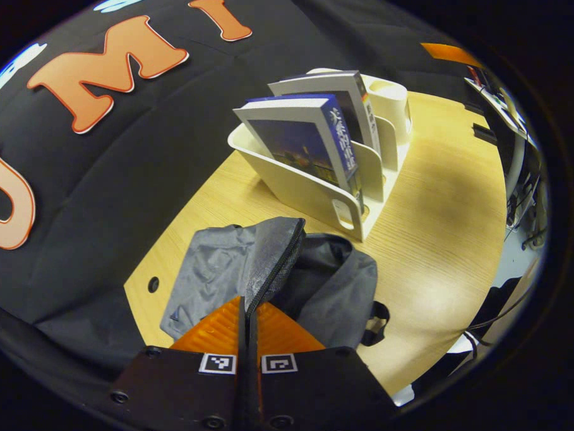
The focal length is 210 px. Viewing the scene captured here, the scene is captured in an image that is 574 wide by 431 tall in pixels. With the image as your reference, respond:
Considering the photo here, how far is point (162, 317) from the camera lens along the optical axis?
32.4cm

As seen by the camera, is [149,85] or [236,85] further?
[236,85]

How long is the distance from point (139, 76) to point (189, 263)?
1.797ft

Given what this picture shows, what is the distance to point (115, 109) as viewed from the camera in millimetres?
276

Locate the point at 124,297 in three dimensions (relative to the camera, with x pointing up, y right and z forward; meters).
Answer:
(-0.348, -0.562, 0.491)

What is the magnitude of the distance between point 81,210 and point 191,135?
1.280ft

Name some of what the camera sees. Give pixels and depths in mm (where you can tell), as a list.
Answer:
- wooden table (440, 237)
- white bookshelf (307, 193): 294 mm
- grey schoolbag (219, 272): 366 mm
- blue book (304, 146): 246 mm

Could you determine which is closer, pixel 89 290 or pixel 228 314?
pixel 228 314

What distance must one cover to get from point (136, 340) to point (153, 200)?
706 millimetres

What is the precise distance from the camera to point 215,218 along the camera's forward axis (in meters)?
0.499

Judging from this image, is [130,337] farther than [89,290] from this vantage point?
Yes

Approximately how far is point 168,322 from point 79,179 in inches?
17.15

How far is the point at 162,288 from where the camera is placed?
0.429 m

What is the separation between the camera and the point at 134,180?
1.331 ft

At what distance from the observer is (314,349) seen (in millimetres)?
77

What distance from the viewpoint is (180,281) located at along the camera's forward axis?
381 mm

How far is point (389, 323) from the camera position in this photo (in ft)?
0.772

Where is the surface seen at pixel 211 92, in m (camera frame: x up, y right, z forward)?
(0.420, -0.199, 0.466)
